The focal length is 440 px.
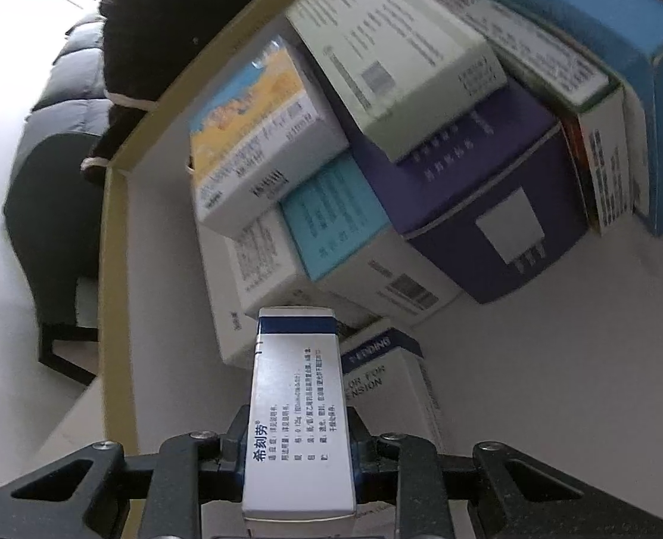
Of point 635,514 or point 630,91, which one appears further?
point 630,91

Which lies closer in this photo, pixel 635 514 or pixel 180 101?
pixel 635 514

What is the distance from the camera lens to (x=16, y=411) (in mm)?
712

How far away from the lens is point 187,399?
19.2 cm

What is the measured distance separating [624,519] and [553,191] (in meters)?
0.11

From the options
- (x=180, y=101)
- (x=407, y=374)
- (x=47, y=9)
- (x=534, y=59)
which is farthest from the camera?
(x=47, y=9)

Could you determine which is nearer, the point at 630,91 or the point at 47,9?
the point at 630,91

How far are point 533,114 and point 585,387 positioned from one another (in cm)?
10.6

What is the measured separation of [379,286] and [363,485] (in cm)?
9.2

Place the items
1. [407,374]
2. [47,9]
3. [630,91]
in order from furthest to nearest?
[47,9] > [407,374] > [630,91]

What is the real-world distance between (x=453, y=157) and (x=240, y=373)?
0.16m

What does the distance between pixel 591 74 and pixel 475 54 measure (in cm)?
3.6

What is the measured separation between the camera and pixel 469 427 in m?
0.18

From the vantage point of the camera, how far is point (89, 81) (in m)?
1.45

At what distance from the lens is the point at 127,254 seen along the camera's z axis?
0.716 ft

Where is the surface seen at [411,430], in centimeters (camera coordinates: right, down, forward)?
(3.2, 6.3, 16.6)

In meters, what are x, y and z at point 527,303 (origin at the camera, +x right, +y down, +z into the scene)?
(0.086, 0.013, 0.182)

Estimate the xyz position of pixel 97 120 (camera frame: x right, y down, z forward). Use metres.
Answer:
(-0.724, -0.488, 1.220)

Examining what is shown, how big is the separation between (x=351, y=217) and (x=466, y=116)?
0.178ft

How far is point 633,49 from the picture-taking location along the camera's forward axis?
3.18 inches

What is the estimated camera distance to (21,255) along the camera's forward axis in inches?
33.98

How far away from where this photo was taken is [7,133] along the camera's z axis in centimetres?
120.6

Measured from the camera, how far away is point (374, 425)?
0.18m
